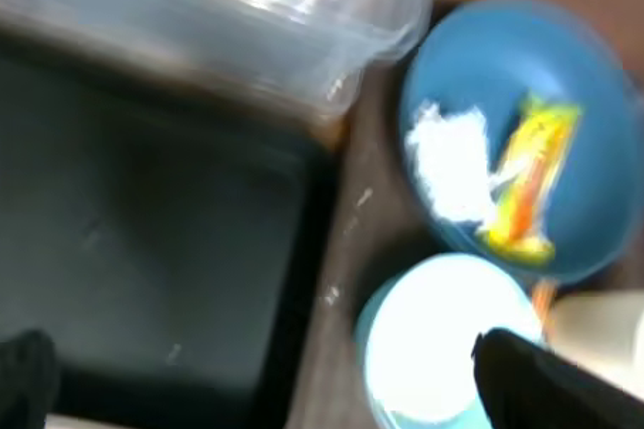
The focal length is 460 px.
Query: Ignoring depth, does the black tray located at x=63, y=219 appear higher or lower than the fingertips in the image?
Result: higher
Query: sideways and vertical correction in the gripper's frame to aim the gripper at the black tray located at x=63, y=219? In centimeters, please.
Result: 11.8cm to the left, 6.4cm down
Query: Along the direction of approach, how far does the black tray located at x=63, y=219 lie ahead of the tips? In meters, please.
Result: around 0.166m
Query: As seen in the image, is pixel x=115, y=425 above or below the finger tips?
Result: below
